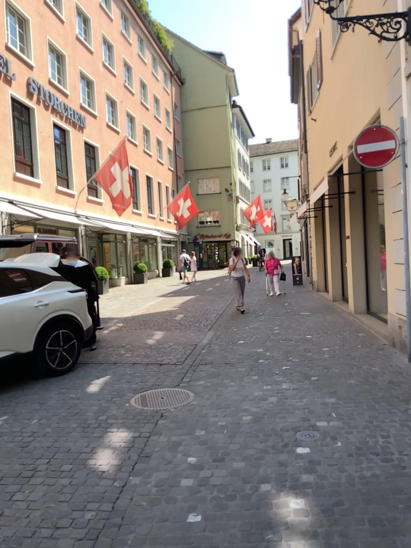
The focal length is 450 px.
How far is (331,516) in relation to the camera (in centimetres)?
261

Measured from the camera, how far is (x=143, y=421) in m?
4.30

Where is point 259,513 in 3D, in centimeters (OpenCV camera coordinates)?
(31, 143, 268)

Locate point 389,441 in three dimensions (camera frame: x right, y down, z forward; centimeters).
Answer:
(143, 131, 352)

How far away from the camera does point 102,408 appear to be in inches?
184

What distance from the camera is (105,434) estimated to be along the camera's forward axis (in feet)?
13.2

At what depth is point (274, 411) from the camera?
435 centimetres

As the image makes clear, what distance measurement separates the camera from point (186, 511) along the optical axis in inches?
109

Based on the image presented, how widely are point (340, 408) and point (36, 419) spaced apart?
2.95 m

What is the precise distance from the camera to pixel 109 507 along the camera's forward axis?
113 inches

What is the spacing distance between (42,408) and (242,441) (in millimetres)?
2257

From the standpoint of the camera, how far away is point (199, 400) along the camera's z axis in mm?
4820

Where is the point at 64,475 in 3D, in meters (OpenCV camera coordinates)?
(-1.04, 1.48, 3.31)

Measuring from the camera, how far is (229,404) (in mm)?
4629
